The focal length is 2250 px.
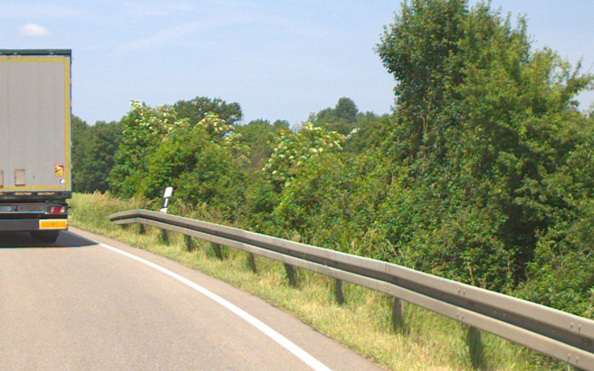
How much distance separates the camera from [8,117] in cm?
4380

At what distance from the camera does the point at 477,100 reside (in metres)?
39.9

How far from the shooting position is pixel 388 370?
17.8 meters

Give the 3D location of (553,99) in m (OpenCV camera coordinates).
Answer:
(4.18, -1.39, 37.10)

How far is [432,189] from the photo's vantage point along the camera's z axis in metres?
40.8

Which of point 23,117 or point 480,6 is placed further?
point 23,117

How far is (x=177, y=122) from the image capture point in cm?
7641

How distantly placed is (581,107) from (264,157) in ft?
111

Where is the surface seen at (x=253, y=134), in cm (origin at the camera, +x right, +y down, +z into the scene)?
(-144, -171, 7604)

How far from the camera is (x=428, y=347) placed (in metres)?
18.5

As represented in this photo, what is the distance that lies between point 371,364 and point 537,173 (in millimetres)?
19203

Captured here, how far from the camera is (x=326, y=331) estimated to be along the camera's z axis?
22182mm

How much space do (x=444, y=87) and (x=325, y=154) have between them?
17088 millimetres

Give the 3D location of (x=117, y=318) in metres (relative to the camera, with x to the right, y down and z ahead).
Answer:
(-1.90, 1.41, 23.91)

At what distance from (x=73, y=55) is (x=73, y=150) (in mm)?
1846

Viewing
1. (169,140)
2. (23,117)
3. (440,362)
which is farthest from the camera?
(169,140)

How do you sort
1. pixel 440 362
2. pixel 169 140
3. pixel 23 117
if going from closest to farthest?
pixel 440 362
pixel 23 117
pixel 169 140

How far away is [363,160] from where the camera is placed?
51355 millimetres

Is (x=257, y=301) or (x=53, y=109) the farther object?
(x=53, y=109)

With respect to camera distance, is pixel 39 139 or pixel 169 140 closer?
pixel 39 139

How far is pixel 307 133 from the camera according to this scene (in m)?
60.4

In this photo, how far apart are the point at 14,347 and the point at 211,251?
60.3ft

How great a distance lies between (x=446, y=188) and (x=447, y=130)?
5.23ft
